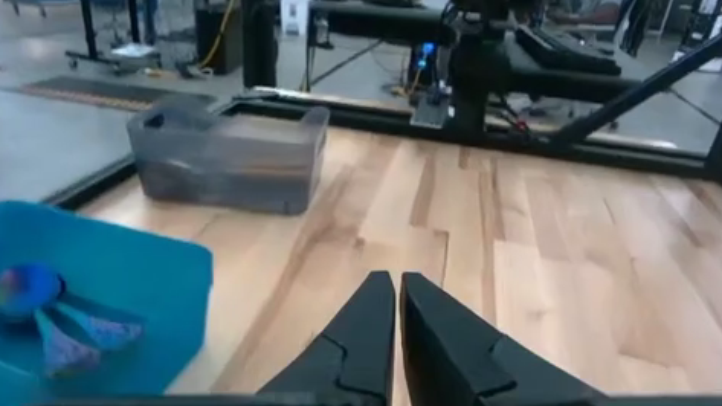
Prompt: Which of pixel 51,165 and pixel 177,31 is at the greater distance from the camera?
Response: pixel 177,31

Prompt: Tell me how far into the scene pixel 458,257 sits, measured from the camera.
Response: roughly 467 mm

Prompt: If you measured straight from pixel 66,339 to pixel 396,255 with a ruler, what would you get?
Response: roughly 282 mm

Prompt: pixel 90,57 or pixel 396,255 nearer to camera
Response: pixel 396,255

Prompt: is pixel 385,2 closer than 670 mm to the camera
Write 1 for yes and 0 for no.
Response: 0

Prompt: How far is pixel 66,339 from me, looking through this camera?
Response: roughly 246 mm

